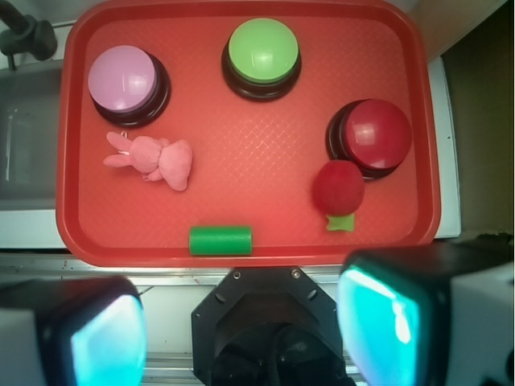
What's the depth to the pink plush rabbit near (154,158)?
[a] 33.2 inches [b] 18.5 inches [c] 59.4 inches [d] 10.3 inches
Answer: d
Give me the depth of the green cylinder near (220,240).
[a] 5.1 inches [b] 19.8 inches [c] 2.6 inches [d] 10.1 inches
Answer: d
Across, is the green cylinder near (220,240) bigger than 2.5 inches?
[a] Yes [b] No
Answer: b
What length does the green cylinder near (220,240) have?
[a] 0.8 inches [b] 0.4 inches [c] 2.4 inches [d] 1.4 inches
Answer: c
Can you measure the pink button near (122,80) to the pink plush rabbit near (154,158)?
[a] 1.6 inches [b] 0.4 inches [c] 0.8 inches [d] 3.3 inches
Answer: d
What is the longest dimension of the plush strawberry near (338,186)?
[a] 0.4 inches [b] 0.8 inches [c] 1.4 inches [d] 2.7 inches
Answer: d
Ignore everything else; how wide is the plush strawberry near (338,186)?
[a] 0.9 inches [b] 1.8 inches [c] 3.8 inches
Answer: b
